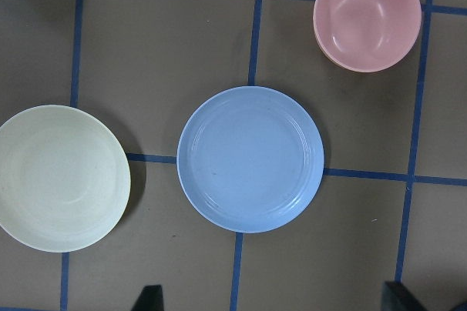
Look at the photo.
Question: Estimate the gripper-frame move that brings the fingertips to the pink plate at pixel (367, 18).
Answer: Right: 15.7 cm, up: 21.8 cm, forward: 35.7 cm

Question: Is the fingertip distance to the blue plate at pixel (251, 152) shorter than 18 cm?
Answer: No

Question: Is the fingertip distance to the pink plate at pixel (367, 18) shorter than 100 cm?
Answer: Yes

